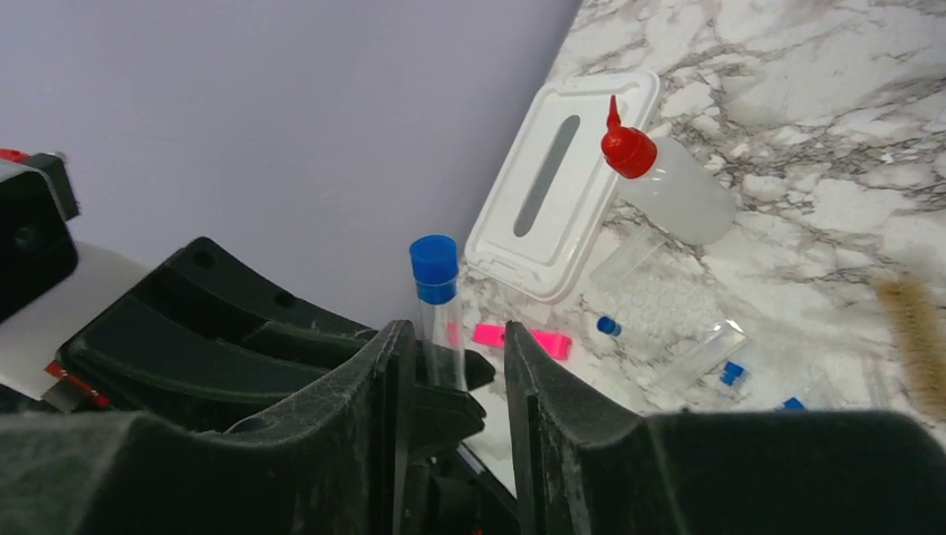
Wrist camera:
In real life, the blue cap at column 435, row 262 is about 1.9 cm long.
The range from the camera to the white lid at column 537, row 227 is 59.5 cm.
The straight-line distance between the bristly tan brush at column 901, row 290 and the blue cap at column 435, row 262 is 34.0 cm.
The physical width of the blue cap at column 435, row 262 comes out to 1.2 cm.
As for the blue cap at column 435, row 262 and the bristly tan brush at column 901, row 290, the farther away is the bristly tan brush.
